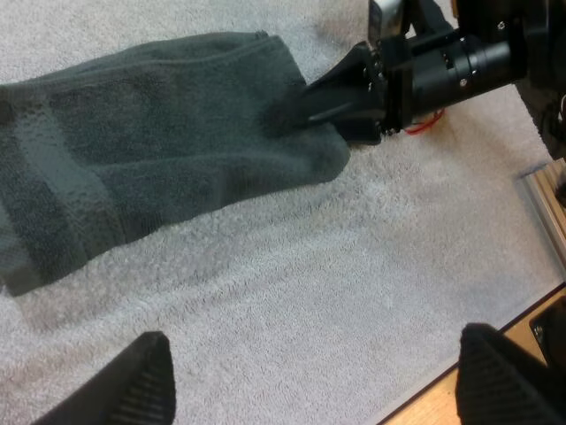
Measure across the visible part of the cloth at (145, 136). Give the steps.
Actual size ≈ 13.6 cm
Endpoints: (115, 54), (177, 221)
Size in the image = √((177 - 115)² + (221 - 54)²) = 178 px
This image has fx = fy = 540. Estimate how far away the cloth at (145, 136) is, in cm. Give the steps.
Depth = focal length · actual size / size in the image = 540 · 13.6 / 178 = 41.3 cm
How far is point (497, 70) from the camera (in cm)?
39.1
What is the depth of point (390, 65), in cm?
35.9
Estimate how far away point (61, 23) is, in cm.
39.6
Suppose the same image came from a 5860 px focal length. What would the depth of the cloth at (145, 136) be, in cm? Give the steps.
Depth = focal length · actual size / size in the image = 5860 · 13.6 / 178 = 447.7 cm
